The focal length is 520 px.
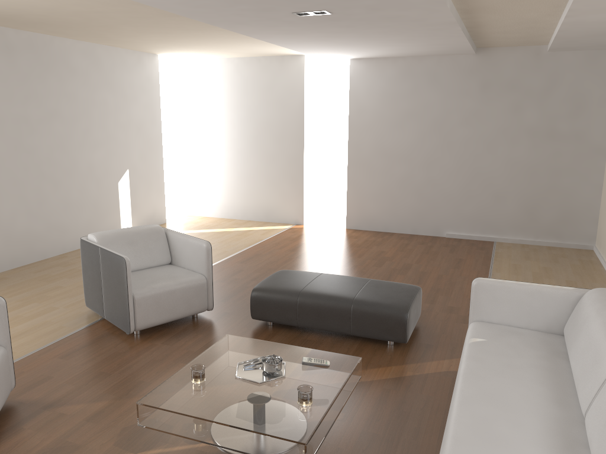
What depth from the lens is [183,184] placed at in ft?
29.6

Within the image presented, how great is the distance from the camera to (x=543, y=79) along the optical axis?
6.72m

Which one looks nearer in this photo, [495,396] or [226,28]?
[495,396]

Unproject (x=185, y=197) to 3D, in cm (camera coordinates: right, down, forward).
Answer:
(-203, -51, 907)

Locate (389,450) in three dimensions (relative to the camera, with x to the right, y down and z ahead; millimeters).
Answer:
(444, 1152, 2707)

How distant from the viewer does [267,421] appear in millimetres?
2425

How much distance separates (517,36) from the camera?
5985 mm

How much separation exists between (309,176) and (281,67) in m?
1.74

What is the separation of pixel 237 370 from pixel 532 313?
1873 millimetres

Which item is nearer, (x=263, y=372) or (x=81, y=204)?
(x=263, y=372)

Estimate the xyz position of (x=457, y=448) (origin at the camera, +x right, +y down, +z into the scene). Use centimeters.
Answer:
(62, 89, 210)

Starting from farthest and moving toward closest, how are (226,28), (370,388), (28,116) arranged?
(28,116) > (226,28) > (370,388)

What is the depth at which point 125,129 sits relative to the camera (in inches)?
291

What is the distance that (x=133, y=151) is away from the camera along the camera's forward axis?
758 cm

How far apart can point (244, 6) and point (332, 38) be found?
178cm

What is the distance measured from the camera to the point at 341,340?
159 inches

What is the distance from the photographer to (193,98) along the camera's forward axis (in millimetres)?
8640

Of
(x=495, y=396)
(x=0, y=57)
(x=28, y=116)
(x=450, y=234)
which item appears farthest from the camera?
(x=450, y=234)

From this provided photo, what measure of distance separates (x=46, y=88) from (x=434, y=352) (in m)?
5.19

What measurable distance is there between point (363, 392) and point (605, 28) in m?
4.11

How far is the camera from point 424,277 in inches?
222

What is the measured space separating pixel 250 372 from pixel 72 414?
1073mm

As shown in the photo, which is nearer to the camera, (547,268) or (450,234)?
(547,268)
